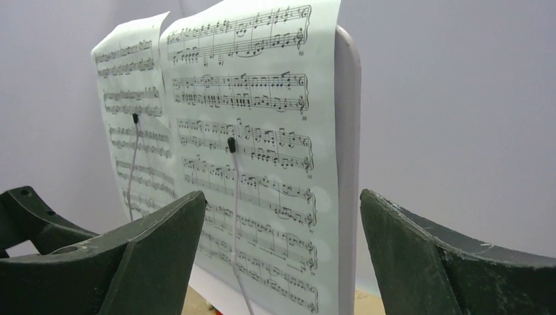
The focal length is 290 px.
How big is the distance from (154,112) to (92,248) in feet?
0.96

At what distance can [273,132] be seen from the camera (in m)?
0.21

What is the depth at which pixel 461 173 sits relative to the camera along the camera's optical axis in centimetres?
58.4

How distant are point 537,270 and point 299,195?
16.6 centimetres

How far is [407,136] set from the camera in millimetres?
617

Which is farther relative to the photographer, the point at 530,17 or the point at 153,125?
the point at 530,17

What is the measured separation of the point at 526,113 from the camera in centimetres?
48.4

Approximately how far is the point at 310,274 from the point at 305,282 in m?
0.01

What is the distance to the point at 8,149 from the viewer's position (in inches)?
24.05

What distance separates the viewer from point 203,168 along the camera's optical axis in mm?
292

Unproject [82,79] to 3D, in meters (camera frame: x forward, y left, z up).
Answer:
(0.709, 0.505, 0.206)

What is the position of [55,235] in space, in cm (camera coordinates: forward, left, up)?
(25.4, 20.6, -6.7)

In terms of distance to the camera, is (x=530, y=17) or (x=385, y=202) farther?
(x=530, y=17)

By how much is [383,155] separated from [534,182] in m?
0.28

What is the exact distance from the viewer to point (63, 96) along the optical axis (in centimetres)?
68.1

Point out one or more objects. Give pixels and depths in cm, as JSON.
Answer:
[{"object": "pages", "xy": [262, 164], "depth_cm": 22.8}]

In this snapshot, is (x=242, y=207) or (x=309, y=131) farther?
(x=242, y=207)

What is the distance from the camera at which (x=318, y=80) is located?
0.17 metres
